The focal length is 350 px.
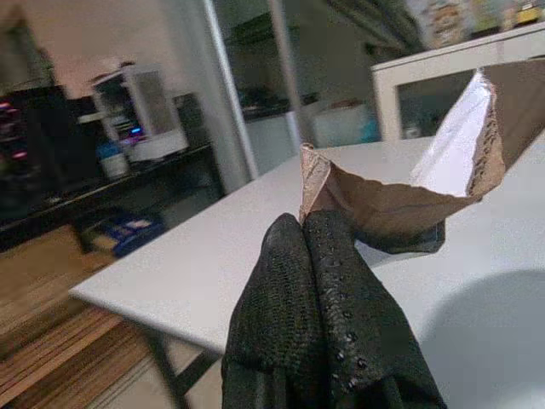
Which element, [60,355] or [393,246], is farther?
[60,355]

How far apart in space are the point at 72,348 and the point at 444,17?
1.627 m

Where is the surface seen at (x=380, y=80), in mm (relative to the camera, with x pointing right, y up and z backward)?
(347, 410, -1136)

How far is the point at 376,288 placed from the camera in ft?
0.222

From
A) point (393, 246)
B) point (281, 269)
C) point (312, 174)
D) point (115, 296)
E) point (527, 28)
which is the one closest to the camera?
point (281, 269)

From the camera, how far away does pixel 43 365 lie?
1.067 m

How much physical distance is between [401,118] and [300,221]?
1.204 meters

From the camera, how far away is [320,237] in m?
0.082

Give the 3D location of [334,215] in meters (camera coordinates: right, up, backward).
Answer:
(0.016, -0.003, -0.095)

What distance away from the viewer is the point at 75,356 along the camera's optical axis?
3.528ft

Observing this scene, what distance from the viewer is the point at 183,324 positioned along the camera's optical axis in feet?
1.213

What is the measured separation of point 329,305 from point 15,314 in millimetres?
1241

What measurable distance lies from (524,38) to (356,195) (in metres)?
1.111

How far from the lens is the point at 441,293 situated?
1.001 feet

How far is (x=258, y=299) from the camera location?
0.214ft

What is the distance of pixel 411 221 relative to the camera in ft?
0.436

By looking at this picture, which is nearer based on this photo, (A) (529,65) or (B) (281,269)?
(B) (281,269)

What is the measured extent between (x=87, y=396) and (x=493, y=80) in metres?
1.415

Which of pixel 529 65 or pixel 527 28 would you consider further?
pixel 527 28

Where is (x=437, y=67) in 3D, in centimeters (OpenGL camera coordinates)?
(49.0, 41.4, -103.7)

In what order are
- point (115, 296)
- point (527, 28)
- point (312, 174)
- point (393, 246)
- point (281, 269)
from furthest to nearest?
point (527, 28), point (115, 296), point (393, 246), point (312, 174), point (281, 269)

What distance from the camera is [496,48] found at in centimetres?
94.9
